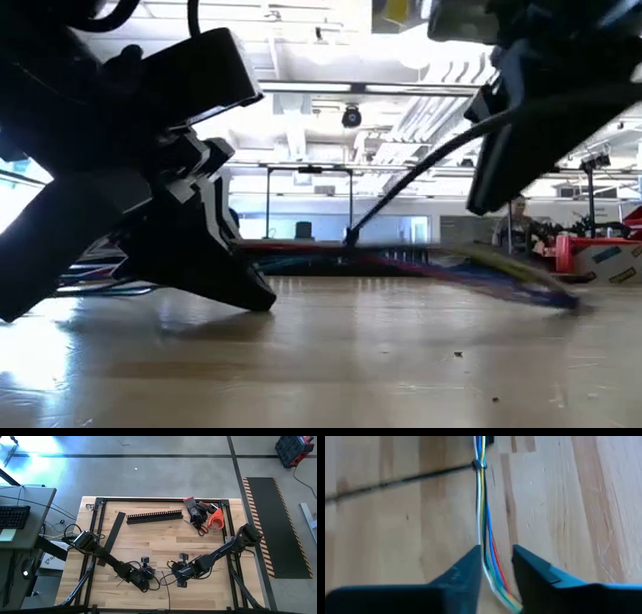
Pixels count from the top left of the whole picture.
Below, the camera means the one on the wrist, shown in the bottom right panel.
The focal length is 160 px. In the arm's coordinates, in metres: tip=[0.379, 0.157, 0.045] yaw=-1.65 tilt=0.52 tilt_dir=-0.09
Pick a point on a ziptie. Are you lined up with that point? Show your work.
Ziptie: pixel (479, 464)
Going straight down, the gripper lands at: (492, 551)
Gap right in the image ~ -0.015 m
Gap up in the image ~ 0.095 m
Image right, in the arm's axes = (cos(yaw), sin(yaw)) = (cos(-1.65), sin(-1.65)) = (-0.079, -0.997)
Image up, in the arm's axes = (-sin(yaw), cos(yaw)) = (0.997, -0.079)
Move = gap right * image right + gap up * image up = -0.015 * (-0.079, -0.997) + 0.095 * (0.997, -0.079) = (0.096, 0.007) m
Target = tip + move = (0.379, 0.157) + (0.096, 0.007) = (0.475, 0.164) m
Distance to move = sqrt(0.096**2 + 0.007**2) = 0.096 m
Lined up (within 0.02 m)? 0.096 >= 0.02, so no
